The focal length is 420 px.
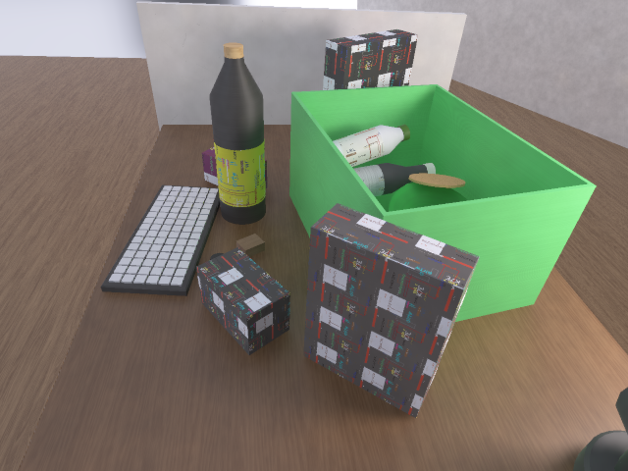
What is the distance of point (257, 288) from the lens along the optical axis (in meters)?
0.57

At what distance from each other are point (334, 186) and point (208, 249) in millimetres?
270

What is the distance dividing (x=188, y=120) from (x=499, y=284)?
2.954 ft

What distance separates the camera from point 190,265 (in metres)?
0.69

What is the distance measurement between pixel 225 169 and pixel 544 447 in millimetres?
611

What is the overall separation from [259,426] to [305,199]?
405mm

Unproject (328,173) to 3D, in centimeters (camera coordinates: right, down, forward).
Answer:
(2.1, -9.3, 62.8)

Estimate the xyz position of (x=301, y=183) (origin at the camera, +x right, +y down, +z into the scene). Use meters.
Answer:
(-0.023, -0.098, 0.785)

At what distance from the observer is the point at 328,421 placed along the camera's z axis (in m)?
0.51

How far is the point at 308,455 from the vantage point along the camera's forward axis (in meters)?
0.47

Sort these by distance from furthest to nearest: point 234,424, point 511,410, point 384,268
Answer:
point 511,410
point 234,424
point 384,268

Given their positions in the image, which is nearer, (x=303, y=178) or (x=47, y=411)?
(x=47, y=411)

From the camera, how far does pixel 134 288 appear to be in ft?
2.11

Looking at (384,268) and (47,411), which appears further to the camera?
(47,411)

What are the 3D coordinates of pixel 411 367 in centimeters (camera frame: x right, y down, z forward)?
(10.9, 14.7, 47.0)

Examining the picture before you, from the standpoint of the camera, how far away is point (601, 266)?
2.21 metres

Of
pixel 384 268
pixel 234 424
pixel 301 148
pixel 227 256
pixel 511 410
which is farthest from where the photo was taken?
pixel 301 148

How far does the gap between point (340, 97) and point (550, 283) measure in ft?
1.62

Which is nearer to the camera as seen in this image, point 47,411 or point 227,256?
point 47,411

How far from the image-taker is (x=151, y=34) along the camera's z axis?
3.328 feet

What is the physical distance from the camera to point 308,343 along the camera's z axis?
0.56m

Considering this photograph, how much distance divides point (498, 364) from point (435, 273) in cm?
27.5

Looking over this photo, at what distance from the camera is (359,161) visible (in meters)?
0.77
